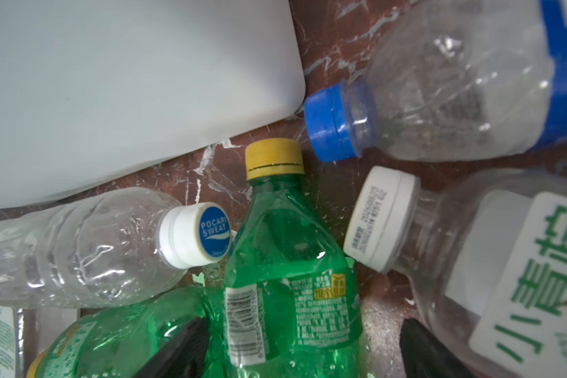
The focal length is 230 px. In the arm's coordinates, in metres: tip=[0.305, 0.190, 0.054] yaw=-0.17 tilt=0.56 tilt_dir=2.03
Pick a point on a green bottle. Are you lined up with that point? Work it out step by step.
Green bottle: at (294, 328)
Where the gripper would land: (304, 318)
Offset right in the picture ~ -0.004 m
Offset up in the picture ~ -0.004 m
Picture right, in the arm's axes = (cos(yaw), sin(yaw)) = (cos(-0.17), sin(-0.17)) = (0.986, -0.169)
Picture up, in the arm's axes = (-sin(yaw), cos(yaw)) = (0.169, 0.986)
Move = offset right * picture right + offset up * picture up = -0.004 * (0.986, -0.169) + (-0.004) * (0.169, 0.986) = (-0.005, -0.003) m
New position = tip + move = (0.305, 0.190) + (-0.005, -0.003) = (0.300, 0.187) m
Distance to move = sqrt((-0.005)**2 + (-0.003)**2) = 0.006 m
Lined up (within 0.02 m)? 0.006 < 0.02, so yes
